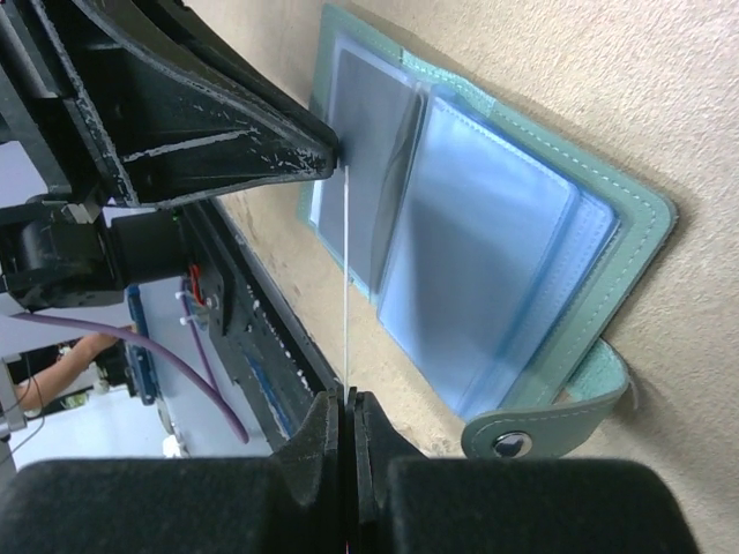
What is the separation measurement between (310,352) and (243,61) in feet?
0.582

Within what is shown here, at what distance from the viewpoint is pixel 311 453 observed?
3.48 inches

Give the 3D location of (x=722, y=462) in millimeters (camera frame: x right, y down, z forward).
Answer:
(82, 43, 117)

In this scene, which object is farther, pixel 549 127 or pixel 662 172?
pixel 549 127

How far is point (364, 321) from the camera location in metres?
0.245

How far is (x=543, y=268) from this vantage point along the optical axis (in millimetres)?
137

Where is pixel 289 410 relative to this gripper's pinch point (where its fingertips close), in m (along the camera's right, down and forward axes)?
(-0.051, 0.058, 0.213)

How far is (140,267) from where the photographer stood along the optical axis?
0.427m

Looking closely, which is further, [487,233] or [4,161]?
[4,161]

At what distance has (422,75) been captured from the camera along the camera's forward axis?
0.165 m

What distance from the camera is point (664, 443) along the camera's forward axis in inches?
5.03

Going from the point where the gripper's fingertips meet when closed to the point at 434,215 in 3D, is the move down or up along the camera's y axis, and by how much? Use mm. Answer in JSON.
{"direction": "up", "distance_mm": 58}

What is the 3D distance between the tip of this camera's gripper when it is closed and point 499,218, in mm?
70

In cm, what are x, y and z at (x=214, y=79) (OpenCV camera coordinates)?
(-5.4, -6.9, 17.4)

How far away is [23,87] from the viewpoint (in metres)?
0.158

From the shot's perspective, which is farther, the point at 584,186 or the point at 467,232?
the point at 467,232

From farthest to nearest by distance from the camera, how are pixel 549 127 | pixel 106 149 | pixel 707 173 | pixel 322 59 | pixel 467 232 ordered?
pixel 322 59 > pixel 106 149 > pixel 467 232 > pixel 549 127 > pixel 707 173

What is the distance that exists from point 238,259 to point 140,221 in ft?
0.360

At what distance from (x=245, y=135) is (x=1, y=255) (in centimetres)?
28.3

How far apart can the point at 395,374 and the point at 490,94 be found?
131 millimetres

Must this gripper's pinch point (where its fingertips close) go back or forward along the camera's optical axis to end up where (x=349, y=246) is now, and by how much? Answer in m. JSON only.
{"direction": "forward", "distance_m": 0.079}

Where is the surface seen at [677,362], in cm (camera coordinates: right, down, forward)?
(7.3, 2.1, 12.1)

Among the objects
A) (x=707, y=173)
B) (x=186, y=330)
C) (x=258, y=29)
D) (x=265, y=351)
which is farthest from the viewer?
(x=186, y=330)

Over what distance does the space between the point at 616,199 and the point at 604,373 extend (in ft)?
0.153

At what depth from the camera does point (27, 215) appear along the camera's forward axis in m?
0.372

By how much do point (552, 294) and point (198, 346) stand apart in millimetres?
469

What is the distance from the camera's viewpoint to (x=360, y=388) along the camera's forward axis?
10.43 inches
